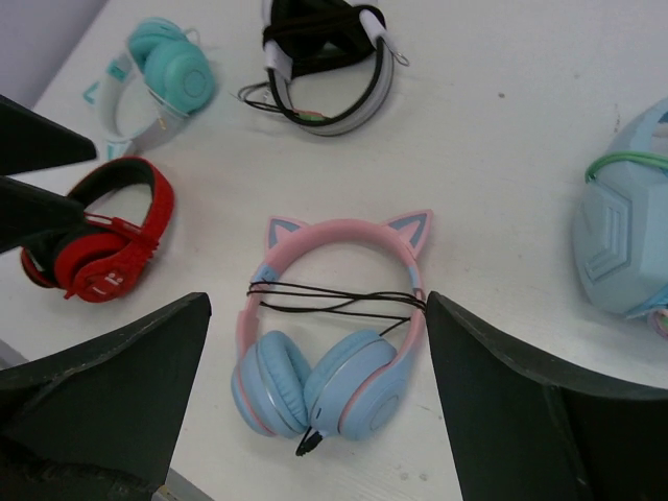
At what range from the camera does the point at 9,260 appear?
1.844ft

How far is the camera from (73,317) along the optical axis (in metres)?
0.493

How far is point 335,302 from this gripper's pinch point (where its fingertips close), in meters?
0.255

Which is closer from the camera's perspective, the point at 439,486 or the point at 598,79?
the point at 439,486

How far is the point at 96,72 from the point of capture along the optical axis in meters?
0.657

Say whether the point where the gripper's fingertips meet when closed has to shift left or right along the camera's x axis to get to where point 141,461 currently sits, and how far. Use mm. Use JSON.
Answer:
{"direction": "left", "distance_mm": 41}

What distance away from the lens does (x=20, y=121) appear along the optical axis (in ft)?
0.835

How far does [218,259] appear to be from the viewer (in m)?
0.461

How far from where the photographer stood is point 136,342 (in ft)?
0.312

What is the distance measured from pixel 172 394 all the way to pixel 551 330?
319 millimetres

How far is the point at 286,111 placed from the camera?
0.461 metres

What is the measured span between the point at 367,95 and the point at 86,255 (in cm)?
33.3

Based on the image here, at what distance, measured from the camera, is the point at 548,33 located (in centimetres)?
43.8

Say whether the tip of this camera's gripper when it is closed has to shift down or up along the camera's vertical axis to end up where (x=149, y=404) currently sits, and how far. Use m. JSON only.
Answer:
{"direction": "down", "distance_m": 0.021}

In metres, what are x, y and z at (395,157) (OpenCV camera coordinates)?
(0.065, -0.107, 0.441)

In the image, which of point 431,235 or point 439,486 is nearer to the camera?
point 439,486

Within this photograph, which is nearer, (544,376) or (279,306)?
(544,376)

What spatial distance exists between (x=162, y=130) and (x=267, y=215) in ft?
0.662

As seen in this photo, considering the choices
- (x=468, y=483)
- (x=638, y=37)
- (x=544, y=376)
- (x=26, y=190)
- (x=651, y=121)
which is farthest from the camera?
(x=638, y=37)

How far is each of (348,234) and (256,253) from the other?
0.109 meters

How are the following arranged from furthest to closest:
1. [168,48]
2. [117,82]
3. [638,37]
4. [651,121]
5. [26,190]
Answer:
1. [117,82]
2. [168,48]
3. [638,37]
4. [651,121]
5. [26,190]

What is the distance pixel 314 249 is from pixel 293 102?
8.01 inches

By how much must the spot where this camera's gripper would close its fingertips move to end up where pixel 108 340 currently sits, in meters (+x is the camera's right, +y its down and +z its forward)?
(-0.047, 0.003, -0.054)

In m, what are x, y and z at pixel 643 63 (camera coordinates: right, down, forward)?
(0.303, -0.190, 0.397)

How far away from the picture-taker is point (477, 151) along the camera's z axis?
415mm

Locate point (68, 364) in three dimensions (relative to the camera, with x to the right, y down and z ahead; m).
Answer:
(-0.052, 0.021, 0.080)

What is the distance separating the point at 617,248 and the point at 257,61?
0.487 metres
